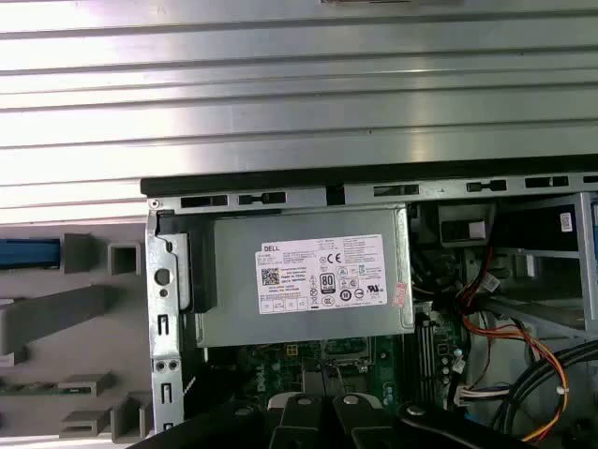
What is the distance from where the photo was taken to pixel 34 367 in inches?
14.29

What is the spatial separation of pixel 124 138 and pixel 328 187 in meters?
0.267

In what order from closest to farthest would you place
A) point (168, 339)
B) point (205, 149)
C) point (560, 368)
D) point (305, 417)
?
point (305, 417) → point (168, 339) → point (560, 368) → point (205, 149)

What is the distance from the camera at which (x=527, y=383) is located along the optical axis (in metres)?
0.297

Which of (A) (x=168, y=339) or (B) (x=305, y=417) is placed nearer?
(B) (x=305, y=417)

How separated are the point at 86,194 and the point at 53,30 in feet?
0.574

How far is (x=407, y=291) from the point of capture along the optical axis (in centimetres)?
22.3

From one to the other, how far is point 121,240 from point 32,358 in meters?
0.146

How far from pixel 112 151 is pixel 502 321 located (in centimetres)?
41.8

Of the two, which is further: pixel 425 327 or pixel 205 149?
pixel 205 149

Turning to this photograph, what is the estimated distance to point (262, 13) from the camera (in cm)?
38.8

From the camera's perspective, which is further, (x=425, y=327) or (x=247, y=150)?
(x=247, y=150)

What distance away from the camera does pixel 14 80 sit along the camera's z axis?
381 mm

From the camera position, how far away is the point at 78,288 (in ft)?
1.204

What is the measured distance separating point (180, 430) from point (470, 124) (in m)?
0.397

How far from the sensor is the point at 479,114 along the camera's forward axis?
38.9 cm

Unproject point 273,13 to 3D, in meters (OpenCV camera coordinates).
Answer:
(-0.027, -0.221, 0.388)

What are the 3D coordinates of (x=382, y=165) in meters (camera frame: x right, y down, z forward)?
(0.049, -0.034, 0.216)

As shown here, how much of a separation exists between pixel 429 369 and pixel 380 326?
0.566ft

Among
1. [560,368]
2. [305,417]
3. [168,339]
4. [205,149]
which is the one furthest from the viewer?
[205,149]

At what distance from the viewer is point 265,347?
13.98 inches

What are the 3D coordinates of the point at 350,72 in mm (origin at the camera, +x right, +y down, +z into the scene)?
(54, -159, 389)

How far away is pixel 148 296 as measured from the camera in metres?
0.205
